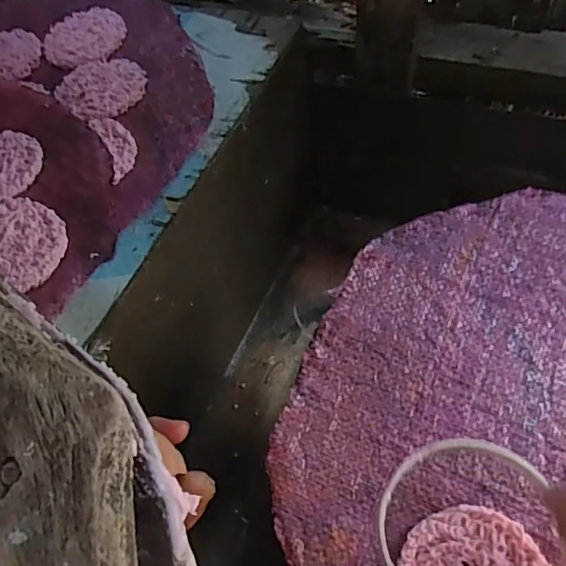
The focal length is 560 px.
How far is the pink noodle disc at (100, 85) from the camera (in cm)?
48.7
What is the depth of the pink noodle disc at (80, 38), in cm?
52.5
